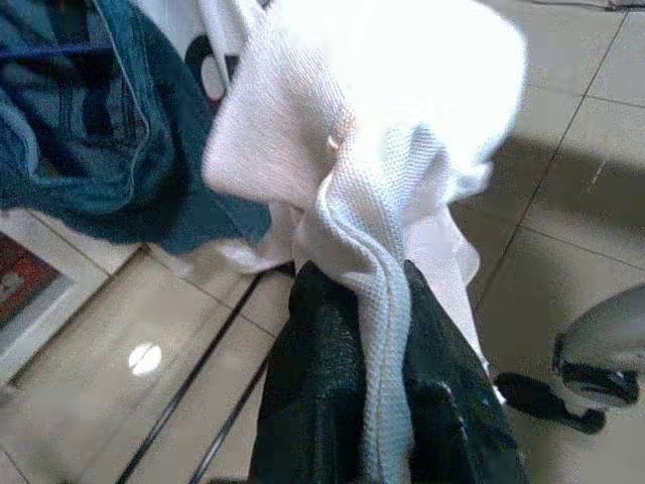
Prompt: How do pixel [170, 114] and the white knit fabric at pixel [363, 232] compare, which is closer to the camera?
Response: the white knit fabric at pixel [363, 232]

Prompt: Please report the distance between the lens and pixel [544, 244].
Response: 96.9 centimeters

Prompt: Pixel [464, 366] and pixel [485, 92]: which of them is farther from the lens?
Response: pixel [485, 92]

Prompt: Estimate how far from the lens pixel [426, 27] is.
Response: 9.2 centimeters

